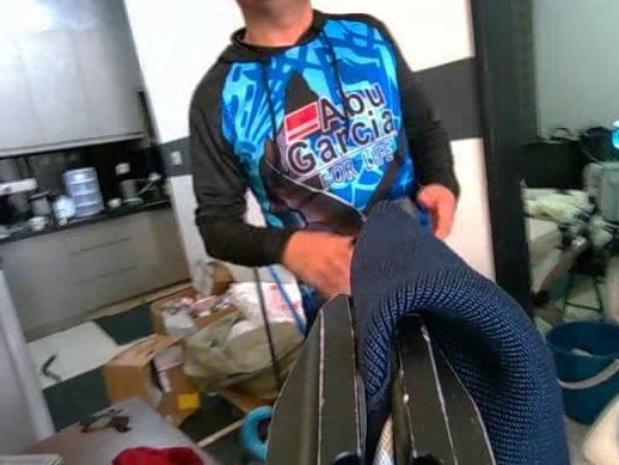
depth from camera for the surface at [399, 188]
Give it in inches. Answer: 35.0 in
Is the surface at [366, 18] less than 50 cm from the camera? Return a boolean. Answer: false
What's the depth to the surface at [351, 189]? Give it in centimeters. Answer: 85.0 cm
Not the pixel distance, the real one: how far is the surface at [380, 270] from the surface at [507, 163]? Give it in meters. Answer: 1.242 m
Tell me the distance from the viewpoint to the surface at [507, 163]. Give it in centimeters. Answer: 122.3 cm
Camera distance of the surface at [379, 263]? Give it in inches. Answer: 4.1 in
